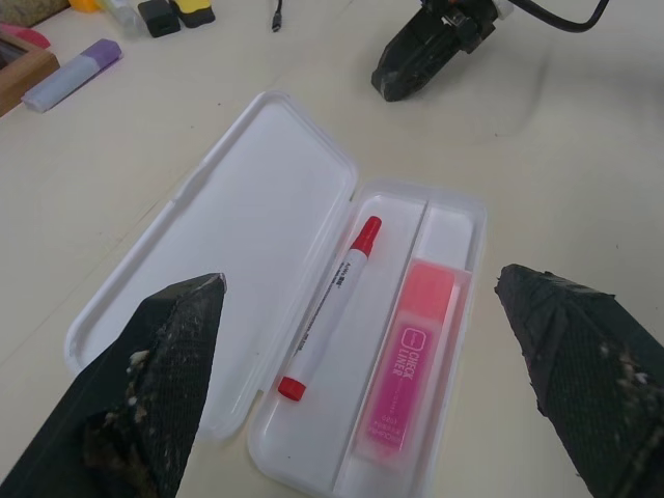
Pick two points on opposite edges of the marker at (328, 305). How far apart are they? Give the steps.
Real size: about 1.4 cm
Opposite edges: (320, 301), (343, 312)
Size in pixels = sqrt((343 - 320)^2 + (312 - 301)^2) = 25 px
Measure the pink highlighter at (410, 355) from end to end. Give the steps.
Real size: about 11.1 cm
Opposite edges: (377, 462), (439, 265)
Size in pixels = sqrt((439 - 377)^2 + (462 - 265)^2) = 207 px
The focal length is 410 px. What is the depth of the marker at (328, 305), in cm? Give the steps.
Depth = focal length * real size / size in pixels = 410 * 1.4 / 25 = 23.0 cm
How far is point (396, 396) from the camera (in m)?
0.20
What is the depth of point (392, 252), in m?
0.27
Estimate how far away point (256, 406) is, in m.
0.21
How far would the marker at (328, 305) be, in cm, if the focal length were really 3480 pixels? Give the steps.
Depth = focal length * real size / size in pixels = 3480 * 1.4 / 25 = 194.9 cm
